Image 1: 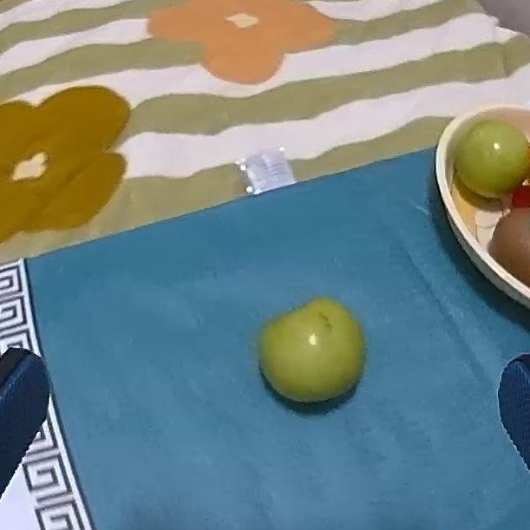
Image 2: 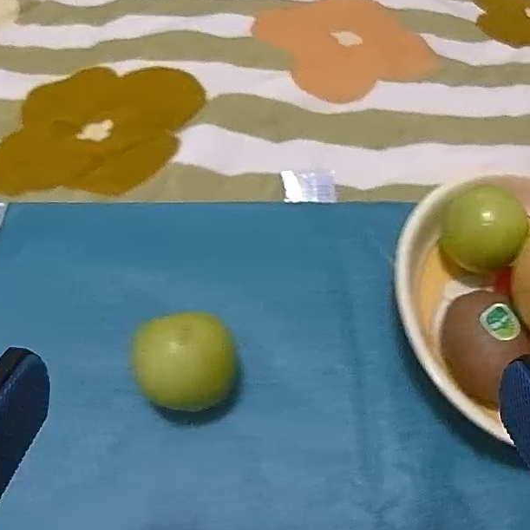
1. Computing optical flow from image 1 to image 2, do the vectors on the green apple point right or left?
left
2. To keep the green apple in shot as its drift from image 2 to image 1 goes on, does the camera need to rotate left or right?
right
